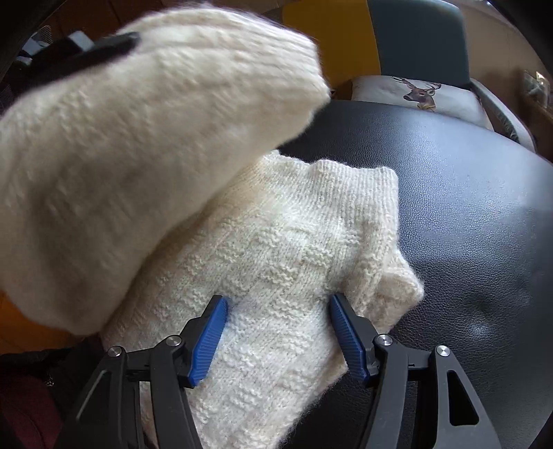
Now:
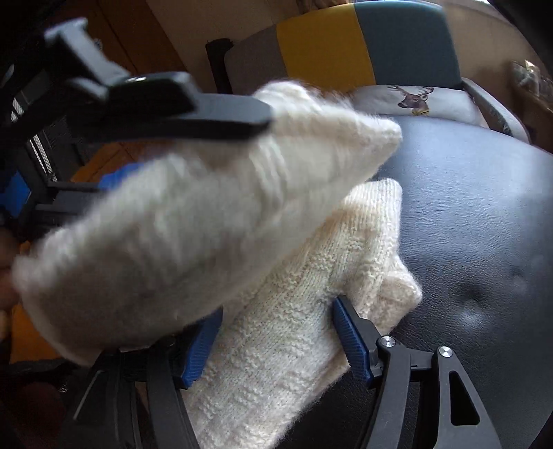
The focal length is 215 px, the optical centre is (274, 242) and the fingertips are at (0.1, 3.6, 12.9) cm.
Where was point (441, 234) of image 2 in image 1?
[453, 239]
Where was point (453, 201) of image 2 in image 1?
[464, 204]
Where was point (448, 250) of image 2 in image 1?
[459, 257]
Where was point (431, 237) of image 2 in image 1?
[443, 241]
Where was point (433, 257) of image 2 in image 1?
[445, 263]
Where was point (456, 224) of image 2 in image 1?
[467, 229]
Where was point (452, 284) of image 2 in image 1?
[462, 293]
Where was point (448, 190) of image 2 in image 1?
[458, 192]
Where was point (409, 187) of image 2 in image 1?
[417, 184]
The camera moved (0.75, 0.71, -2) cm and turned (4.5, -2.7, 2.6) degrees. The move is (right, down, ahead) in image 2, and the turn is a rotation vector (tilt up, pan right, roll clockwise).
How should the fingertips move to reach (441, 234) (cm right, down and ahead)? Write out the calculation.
Same point in image 1: (453, 239)
Lens distortion: too large to triangulate
Depth by eye ~ 14.3 cm
Right of the camera ~ 14.4 cm
Down from the camera ~ -0.7 cm
From the fingertips = (right, down, depth) - fingertips = (14.4, -0.7, 14.3) - (0.1, 3.6, 12.9) = (14.3, -4.3, 1.4) cm
Between the fingers? no
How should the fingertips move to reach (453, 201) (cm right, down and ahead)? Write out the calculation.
Same point in image 1: (464, 204)
Lens distortion: too large to triangulate
Depth by eye ~ 15.5 cm
Right of the camera ~ 17.9 cm
Down from the camera ~ -4.2 cm
From the fingertips = (right, down, depth) - fingertips = (17.9, -4.2, 15.5) - (0.1, 3.6, 12.9) = (17.8, -7.8, 2.6) cm
Between the fingers? no
